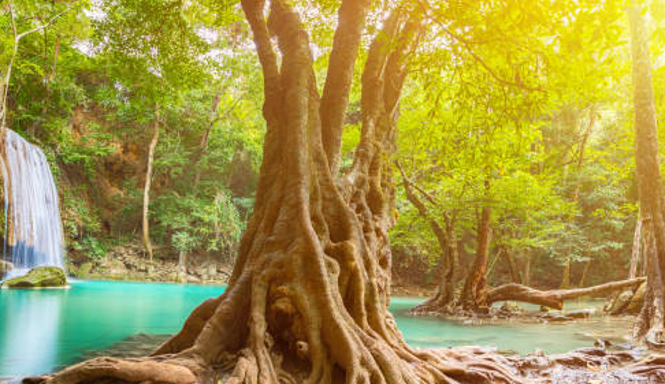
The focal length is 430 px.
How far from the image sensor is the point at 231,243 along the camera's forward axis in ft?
84.5

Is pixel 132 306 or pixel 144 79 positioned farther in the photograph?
pixel 132 306

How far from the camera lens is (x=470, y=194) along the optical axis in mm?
12444

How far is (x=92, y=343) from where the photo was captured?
7.37 metres

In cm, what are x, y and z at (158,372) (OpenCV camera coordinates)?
(-122, 127, 306)

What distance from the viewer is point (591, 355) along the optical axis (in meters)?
5.70

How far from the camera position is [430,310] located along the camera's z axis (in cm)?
1357

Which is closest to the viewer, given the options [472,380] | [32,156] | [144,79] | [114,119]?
[472,380]

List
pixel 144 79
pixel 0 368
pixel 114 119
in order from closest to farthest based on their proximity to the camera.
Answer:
1. pixel 0 368
2. pixel 144 79
3. pixel 114 119

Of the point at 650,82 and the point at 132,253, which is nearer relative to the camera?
the point at 650,82

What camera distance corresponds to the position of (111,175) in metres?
26.9

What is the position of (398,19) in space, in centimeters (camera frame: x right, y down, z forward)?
(104, -269, 680)

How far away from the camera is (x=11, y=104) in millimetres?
21747

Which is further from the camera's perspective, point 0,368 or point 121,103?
point 121,103

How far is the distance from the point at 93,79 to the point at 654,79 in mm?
26552

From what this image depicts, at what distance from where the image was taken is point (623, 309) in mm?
12382

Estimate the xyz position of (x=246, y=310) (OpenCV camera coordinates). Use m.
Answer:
(-0.81, 1.13, 4.12)

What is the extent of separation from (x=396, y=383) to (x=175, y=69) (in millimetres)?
6640

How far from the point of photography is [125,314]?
1122 cm

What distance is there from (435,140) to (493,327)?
6.38 metres

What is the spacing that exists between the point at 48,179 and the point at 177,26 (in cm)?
1550

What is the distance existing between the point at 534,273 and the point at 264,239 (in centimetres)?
2595

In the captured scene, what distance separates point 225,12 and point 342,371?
7111 millimetres
